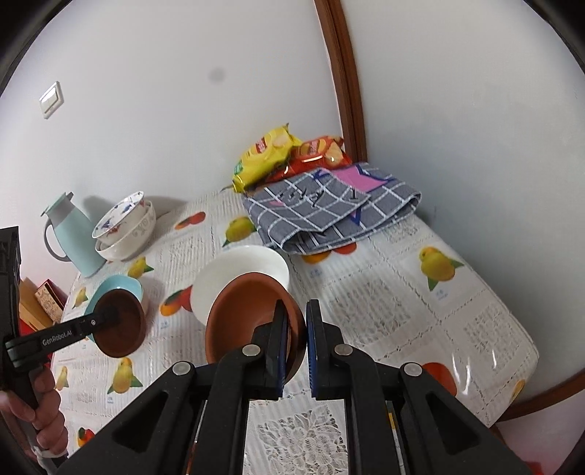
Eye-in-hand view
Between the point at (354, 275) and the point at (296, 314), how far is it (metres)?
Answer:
0.203 m
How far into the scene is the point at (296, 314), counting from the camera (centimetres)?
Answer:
10.3 cm
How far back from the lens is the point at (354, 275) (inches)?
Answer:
11.5 in
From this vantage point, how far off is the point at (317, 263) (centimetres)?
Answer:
32.0 cm
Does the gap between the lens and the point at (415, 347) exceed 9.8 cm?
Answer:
yes
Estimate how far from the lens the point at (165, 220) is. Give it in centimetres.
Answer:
53.0 cm
